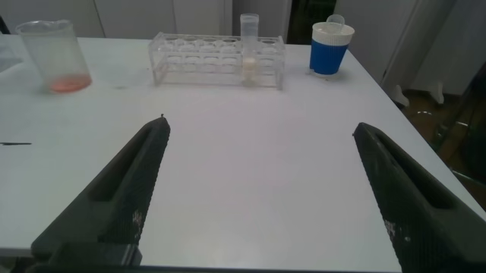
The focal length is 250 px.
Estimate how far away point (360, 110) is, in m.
0.411
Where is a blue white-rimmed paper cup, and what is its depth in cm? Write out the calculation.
Pixel: (329, 44)
Edge pixels: (311, 48), (345, 51)
Size in the image = √((345 − 311)² + (51 − 48)²) = 34 px
Actual size ≈ 6.2 cm
Distance from the camera = focal length × actual size ÷ size in the image = 250 × 6.2 ÷ 34 = 45.6 cm
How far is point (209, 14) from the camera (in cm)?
105.0
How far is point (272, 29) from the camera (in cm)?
117.6
